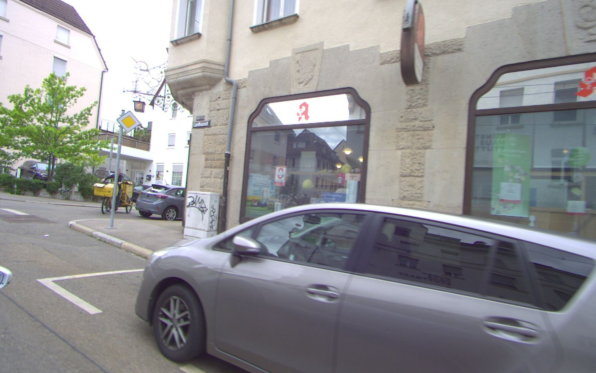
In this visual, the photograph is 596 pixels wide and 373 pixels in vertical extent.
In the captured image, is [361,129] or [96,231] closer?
[361,129]

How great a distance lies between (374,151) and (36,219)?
921 cm

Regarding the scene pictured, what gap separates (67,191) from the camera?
16.7 metres

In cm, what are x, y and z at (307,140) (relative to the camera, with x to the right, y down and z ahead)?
(32, -197, 1165)

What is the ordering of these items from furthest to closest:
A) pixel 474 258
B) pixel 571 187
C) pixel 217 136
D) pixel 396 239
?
1. pixel 217 136
2. pixel 571 187
3. pixel 396 239
4. pixel 474 258

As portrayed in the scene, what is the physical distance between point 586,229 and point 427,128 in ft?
8.60

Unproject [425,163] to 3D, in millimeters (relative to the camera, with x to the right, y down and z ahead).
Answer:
(2119, -503, 5159)

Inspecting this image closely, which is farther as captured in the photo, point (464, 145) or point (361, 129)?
point (361, 129)

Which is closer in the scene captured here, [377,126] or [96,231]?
[377,126]

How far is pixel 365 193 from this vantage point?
569cm

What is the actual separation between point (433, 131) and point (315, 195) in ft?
9.39

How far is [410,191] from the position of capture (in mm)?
5220

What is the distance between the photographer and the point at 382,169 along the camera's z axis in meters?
5.51

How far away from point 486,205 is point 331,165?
6934 millimetres

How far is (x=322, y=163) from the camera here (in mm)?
11691

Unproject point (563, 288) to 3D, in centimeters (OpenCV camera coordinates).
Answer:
(230, 79, 267)

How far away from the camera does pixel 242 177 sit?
23.7 ft

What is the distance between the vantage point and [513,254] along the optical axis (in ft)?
6.20

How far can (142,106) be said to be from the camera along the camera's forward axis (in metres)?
8.79

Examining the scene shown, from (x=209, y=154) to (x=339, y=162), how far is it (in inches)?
204

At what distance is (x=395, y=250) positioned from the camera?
300 cm

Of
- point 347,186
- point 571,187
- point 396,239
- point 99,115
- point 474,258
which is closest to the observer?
point 474,258

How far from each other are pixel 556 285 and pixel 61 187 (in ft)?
75.5
